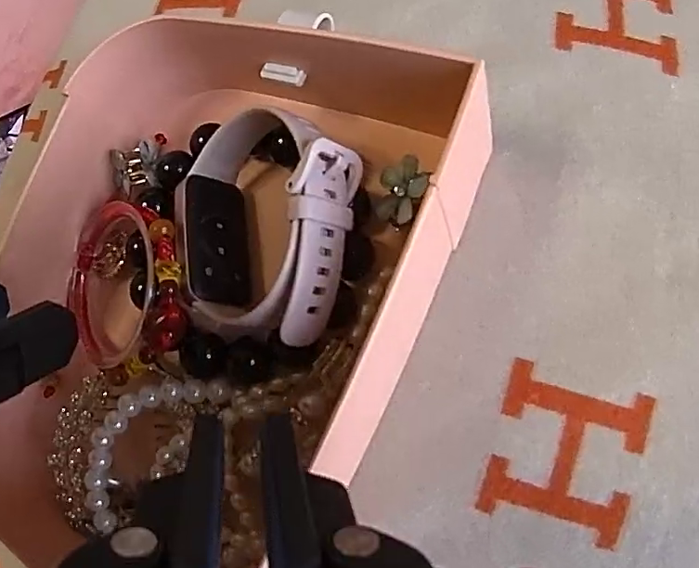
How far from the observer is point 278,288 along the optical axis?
142mm

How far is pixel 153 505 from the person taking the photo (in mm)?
85

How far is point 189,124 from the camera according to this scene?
205 millimetres

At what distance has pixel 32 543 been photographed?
0.145 m

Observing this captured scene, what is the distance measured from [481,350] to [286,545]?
0.331ft

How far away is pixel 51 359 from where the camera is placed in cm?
13.2

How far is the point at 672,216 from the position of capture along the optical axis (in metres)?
0.155

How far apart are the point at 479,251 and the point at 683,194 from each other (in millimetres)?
70

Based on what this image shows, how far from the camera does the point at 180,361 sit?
172 millimetres

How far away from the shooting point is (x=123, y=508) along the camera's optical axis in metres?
0.165

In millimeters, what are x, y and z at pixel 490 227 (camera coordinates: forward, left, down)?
(170, -43, -17)

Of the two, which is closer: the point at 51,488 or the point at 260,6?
the point at 51,488

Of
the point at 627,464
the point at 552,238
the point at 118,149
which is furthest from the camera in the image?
the point at 118,149

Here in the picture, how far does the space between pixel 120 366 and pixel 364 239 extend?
89 mm

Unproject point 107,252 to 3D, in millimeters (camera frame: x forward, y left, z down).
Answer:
(197, 89, -12)

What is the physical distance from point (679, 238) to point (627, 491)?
0.075 metres

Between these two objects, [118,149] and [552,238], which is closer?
[552,238]
